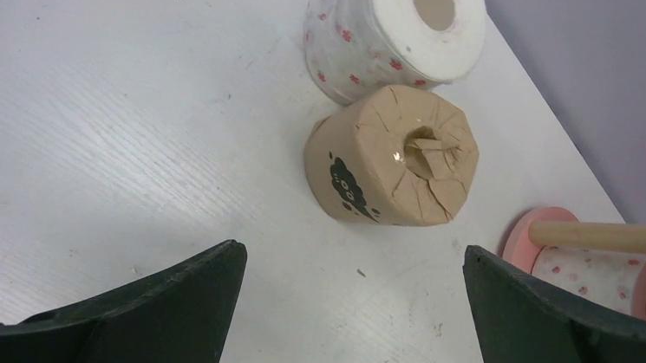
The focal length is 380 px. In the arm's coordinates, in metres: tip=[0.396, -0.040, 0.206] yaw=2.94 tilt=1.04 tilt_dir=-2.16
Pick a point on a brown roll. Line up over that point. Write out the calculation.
Brown roll: pixel (391, 149)
Spot straight below the gripper: (237, 235)
Gap right in the picture ≈ 0.075 m
Gap up in the picture ≈ 0.061 m
Picture right, in the arm's axes = (cos(yaw), sin(yaw)) = (cos(2.94), sin(2.94)) = (-0.980, 0.200)
Picture up, in the arm's axes = (-sin(yaw), cos(yaw)) = (-0.200, -0.980)
Move = gap right · picture right + gap up · picture up = 0.075 · (-0.980, 0.200) + 0.061 · (-0.200, -0.980) = (-0.086, -0.045) m
New position = tip + move = (0.396, -0.040) + (-0.086, -0.045) = (0.310, -0.085) m
Distance to move = √((-0.086)² + (-0.045)²) = 0.097 m
Lined up before moving (within 0.02 m)? 0.097 ≥ 0.02, so no
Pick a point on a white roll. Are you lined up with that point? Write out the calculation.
White roll: pixel (384, 41)
Spot straight below the gripper: (237, 235)
Gap right in the picture ≈ 0.067 m
Gap up in the picture ≈ 0.135 m
Picture right, in the arm's axes = (cos(yaw), sin(yaw)) = (cos(2.94), sin(2.94)) = (-0.980, 0.200)
Picture up, in the arm's axes = (-sin(yaw), cos(yaw)) = (-0.200, -0.980)
Move = gap right · picture right + gap up · picture up = 0.067 · (-0.980, 0.200) + 0.135 · (-0.200, -0.980) = (-0.093, -0.119) m
New position = tip + move = (0.396, -0.040) + (-0.093, -0.119) = (0.303, -0.159) m
Distance to move = √((-0.093)² + (-0.119)²) = 0.151 m
Lined up (within 0.02 m)? 0.151 ≥ 0.02, so no
